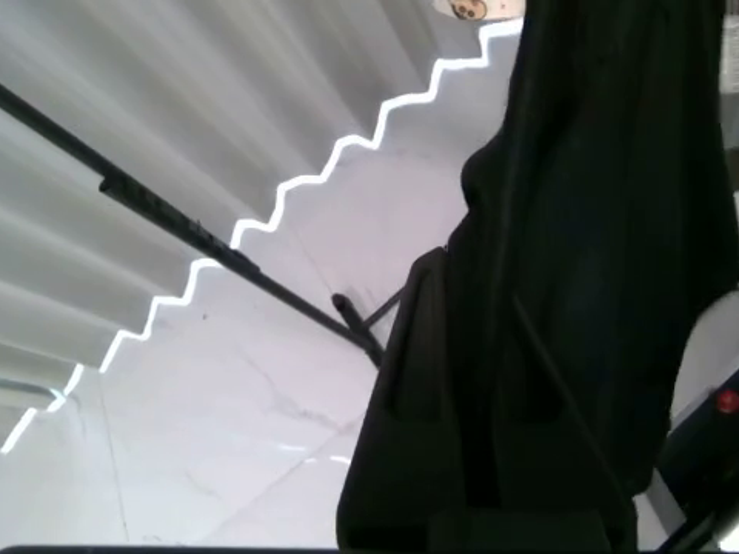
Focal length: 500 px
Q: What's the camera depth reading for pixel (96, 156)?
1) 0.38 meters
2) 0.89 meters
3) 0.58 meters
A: 3
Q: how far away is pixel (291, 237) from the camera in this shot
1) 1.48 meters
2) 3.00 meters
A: 1
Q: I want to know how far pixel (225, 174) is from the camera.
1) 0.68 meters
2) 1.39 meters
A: 2
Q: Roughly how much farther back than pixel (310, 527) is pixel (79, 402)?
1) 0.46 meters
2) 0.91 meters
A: 1
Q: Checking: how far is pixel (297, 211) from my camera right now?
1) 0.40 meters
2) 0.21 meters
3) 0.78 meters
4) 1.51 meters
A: 4
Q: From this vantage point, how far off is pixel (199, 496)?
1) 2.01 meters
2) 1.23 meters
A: 2
